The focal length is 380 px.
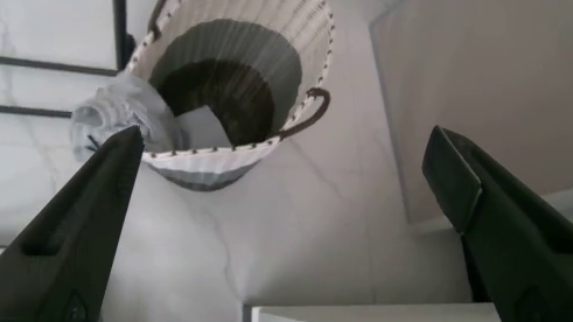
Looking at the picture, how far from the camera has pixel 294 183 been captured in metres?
1.171

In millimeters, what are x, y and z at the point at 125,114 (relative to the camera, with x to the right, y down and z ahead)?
(-243, -69, 548)

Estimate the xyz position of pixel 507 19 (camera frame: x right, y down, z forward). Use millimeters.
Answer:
(578, -374, 1019)

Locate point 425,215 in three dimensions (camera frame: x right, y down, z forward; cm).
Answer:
(43.2, 16.9, 122.1)

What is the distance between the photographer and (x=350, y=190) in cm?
123.9

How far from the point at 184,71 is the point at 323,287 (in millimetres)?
725

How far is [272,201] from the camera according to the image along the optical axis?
1129mm

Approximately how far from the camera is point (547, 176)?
913mm

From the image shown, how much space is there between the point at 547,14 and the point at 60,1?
1311 millimetres

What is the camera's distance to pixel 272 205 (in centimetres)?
112.5

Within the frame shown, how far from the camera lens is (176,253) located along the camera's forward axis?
0.990 m

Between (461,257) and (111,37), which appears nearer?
(111,37)

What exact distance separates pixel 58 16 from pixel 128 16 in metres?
0.199

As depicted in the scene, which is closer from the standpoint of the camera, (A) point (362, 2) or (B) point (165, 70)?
(B) point (165, 70)

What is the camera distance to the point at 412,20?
1.321 metres

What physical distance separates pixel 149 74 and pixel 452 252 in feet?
3.679

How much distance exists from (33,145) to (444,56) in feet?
3.958

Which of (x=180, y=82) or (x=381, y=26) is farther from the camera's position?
(x=381, y=26)

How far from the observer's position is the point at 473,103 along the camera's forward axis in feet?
3.590

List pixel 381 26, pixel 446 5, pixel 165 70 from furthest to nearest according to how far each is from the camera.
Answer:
1. pixel 381 26
2. pixel 446 5
3. pixel 165 70

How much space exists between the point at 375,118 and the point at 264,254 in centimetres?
63.0

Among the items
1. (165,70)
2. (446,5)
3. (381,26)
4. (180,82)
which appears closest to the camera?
(165,70)

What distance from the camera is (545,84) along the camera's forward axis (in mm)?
927
